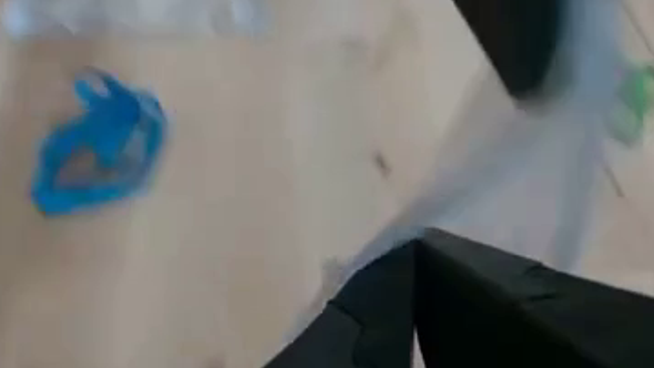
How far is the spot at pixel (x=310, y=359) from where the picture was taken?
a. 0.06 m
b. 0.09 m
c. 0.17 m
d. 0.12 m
a

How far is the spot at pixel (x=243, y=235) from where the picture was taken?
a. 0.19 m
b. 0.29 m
b

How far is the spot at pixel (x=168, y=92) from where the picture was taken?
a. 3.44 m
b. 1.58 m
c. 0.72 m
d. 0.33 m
d

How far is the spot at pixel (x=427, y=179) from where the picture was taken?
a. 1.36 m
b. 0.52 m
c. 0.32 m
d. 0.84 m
c

